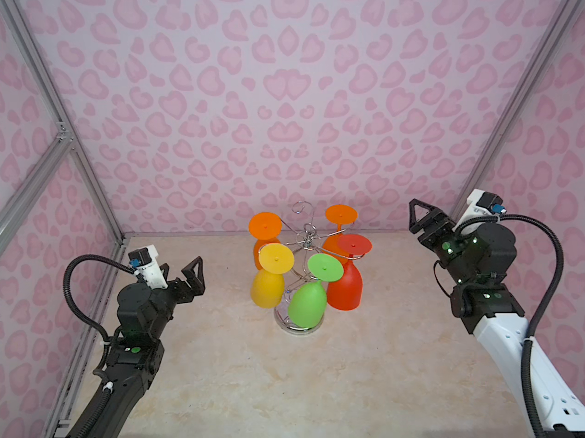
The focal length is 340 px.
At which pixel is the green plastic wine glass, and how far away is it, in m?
(324, 269), 0.701 m
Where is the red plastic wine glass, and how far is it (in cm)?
(348, 291), 81.5 cm
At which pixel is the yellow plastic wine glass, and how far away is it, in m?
(269, 280), 0.797 m
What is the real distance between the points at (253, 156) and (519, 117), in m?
0.722
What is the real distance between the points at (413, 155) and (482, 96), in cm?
21.5
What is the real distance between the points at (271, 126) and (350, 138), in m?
0.232
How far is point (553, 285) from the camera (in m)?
0.567
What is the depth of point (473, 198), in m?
0.647
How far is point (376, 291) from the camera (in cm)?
107.7
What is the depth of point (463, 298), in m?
0.571
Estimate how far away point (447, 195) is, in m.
1.149
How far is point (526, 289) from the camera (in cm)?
91.4
